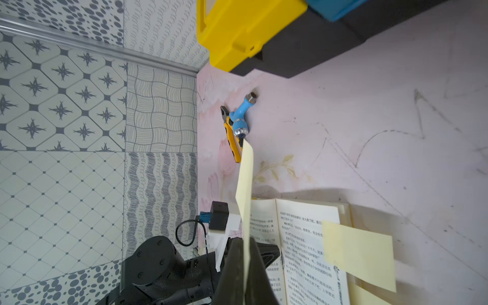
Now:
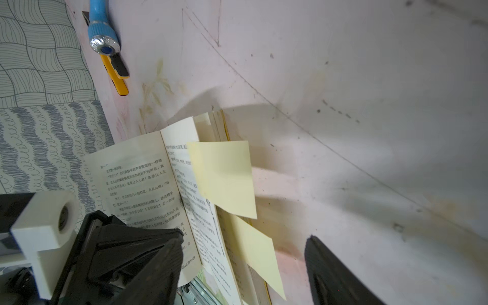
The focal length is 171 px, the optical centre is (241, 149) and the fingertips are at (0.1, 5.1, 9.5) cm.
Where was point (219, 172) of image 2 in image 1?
[359, 251]
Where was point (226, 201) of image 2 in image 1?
[363, 274]
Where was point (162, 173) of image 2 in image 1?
[271, 231]
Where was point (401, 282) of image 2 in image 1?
out of view
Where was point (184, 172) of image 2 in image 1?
[305, 239]
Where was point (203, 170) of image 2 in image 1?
[339, 245]
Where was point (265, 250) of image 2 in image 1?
out of view
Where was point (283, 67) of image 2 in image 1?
[414, 196]
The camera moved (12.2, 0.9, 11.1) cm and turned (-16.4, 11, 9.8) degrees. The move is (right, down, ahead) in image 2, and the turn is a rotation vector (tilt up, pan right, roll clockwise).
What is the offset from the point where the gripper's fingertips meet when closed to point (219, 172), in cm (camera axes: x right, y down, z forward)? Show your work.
Same point in image 1: (359, 251)
Lens distortion: small
Corrected for the turn = (359, 251) rotated by (16.4, -11, -9.8) degrees = (316, 172)
Disparity in x = 316 - 219 = 97 px
Pixels from centre = 316 - 241 = 75 px
Depth = (focal length * move right - pixels from centre * move ahead) / disparity = (171 * 12.2 - 75 * 11.1) / 97 = (2086.2 - 832.5) / 97 = 1253.7 / 97 = 12.9 cm
Right of the camera = (x - centre x) * depth / focal length = (219 - 241) * 12.9 / 171 = -1.7 cm
Down from the camera = (y - centre y) * depth / focal length = (172 - 149) * 12.9 / 171 = 1.7 cm
From the fingertips = (right, down, depth) - fingertips = (-1.7, 1.7, 12.9) - (0.1, 5.1, 9.5) = (-1.8, -3.4, 3.4) cm
Between the fingers? no
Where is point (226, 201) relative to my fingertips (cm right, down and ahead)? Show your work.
Same point in image 1: (363, 274)
Lens distortion: small
Corrected for the turn = (363, 274) rotated by (16.4, -11, -9.8) degrees = (319, 188)
Disparity in x = 319 - 226 = 93 px
Pixels from centre = 319 - 241 = 78 px
Depth = (focal length * move right - pixels from centre * move ahead) / disparity = (171 * 12.2 - 78 * 11.1) / 93 = (2086.2 - 865.8) / 93 = 1220.4 / 93 = 13.1 cm
Right of the camera ≈ -1.2 cm
Down from the camera ≈ 3.7 cm
From the fingertips = (right, down, depth) - fingertips = (-1.2, 3.7, 13.1) - (0.1, 5.1, 9.5) = (-1.3, -1.4, 3.6) cm
Between the fingers? no
